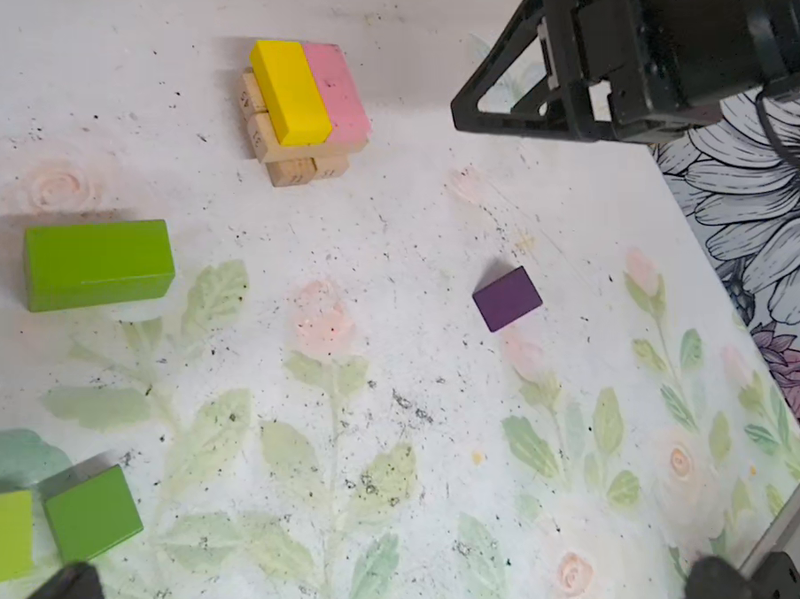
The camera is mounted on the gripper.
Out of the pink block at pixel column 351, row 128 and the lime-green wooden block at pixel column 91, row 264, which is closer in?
The lime-green wooden block.

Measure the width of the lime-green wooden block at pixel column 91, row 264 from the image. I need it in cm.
3.5 cm.

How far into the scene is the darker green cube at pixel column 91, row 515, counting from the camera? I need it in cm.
24.8 cm.

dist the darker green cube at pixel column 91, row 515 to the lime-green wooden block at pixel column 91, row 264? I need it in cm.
10.1 cm.

